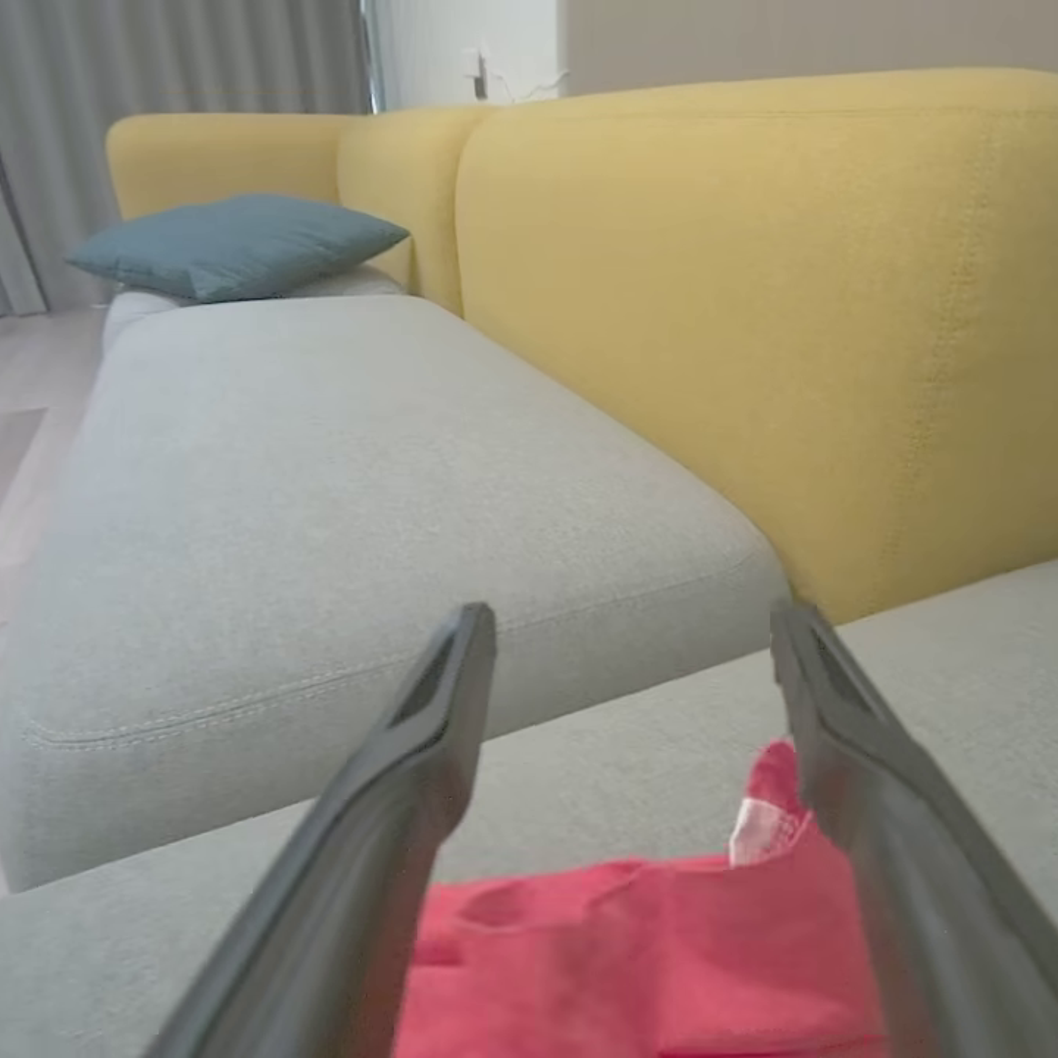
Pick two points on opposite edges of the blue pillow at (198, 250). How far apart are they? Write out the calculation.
Real span ≈ 65.1 cm
Edges: (69, 261), (409, 234)
Span in pixels = √((409 - 69)² + (261 - 234)²) = 341 px
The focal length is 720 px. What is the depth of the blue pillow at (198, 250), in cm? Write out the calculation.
Distance = focal length · real span / span in pixels = 720 · 65.1 / 341 = 137.5 cm
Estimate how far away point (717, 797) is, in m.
0.303
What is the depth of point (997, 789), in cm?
30.3
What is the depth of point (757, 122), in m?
0.618
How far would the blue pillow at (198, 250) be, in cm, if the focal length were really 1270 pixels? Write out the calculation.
Distance = focal length · real span / span in pixels = 1270 · 65.1 / 341 = 242.5 cm
